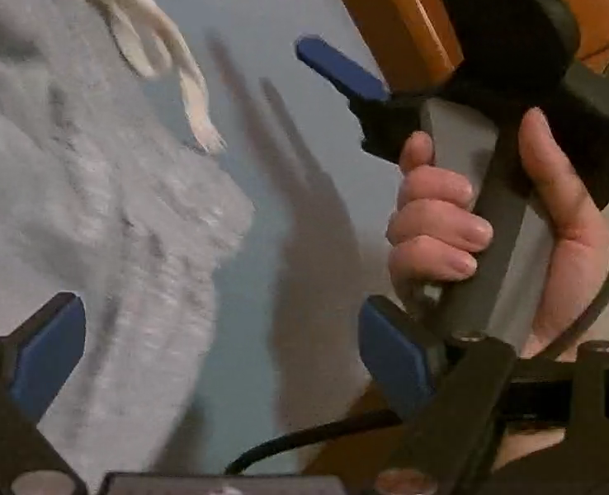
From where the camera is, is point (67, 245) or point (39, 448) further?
point (67, 245)

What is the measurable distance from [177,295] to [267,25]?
265 millimetres

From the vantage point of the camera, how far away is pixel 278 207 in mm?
333

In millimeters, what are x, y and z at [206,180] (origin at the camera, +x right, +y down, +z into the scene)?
(-37, -25, 231)

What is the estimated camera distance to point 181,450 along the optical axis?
0.679ft

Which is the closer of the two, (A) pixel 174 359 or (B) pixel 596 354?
(B) pixel 596 354

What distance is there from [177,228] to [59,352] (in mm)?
106

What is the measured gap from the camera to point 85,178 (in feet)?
0.623

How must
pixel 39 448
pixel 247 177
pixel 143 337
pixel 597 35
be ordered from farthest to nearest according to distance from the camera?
pixel 597 35
pixel 247 177
pixel 143 337
pixel 39 448

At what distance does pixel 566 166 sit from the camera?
0.227 meters

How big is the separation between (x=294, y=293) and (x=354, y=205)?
0.449 feet

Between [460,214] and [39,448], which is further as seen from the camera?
[460,214]

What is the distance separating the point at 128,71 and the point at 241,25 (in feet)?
0.600

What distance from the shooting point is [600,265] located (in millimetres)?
225

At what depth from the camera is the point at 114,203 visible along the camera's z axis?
0.648 feet

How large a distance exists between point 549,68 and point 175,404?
7.50 inches

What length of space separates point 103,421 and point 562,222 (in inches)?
7.13

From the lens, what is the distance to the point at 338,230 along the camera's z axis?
398mm

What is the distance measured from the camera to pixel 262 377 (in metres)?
0.268

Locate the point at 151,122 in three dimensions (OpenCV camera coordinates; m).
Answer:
(-0.055, -0.045, 0.213)

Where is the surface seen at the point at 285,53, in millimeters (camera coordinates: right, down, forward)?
(-12, -138, 425)

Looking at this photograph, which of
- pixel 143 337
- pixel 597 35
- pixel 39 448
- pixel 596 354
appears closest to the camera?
pixel 39 448

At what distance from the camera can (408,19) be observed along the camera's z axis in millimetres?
593
